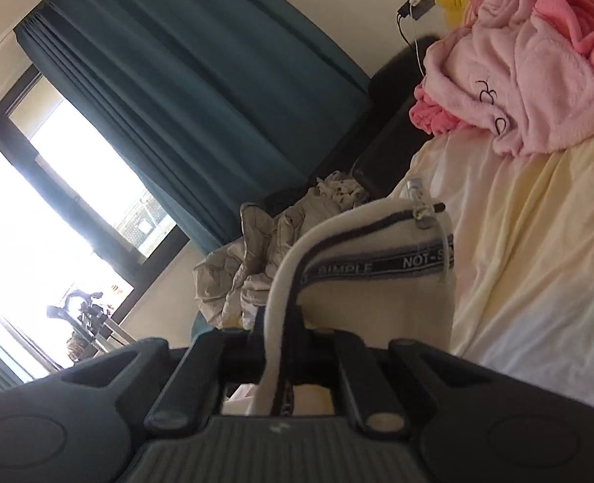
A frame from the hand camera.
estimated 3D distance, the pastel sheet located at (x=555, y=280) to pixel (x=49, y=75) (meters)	2.0
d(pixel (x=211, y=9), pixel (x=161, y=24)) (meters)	0.3
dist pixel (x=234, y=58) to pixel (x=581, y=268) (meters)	1.8
